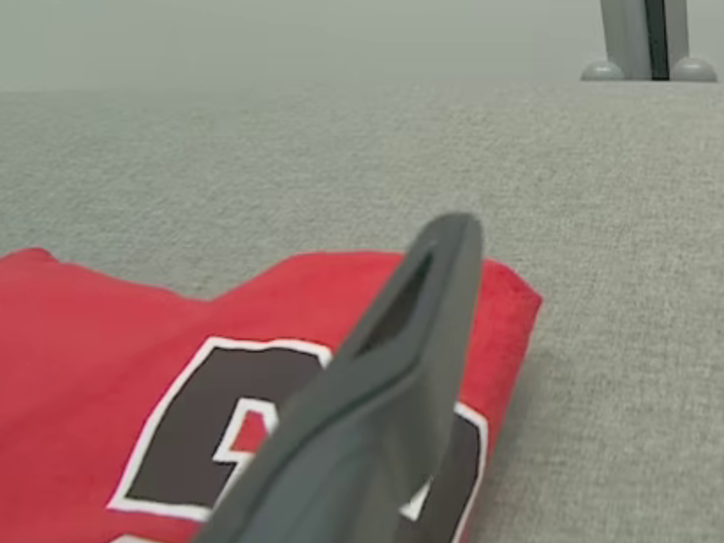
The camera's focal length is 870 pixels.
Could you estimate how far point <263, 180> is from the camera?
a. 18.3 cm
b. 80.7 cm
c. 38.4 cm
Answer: c. 38.4 cm
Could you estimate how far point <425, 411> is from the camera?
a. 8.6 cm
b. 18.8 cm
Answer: a. 8.6 cm
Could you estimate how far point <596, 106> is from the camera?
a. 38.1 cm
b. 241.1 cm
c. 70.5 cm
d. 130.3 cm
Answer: a. 38.1 cm
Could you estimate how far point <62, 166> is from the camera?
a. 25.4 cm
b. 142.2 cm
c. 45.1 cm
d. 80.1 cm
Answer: c. 45.1 cm
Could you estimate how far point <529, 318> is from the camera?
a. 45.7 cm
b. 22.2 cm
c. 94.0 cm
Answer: b. 22.2 cm
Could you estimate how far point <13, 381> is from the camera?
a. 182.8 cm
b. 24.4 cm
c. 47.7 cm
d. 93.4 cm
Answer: b. 24.4 cm
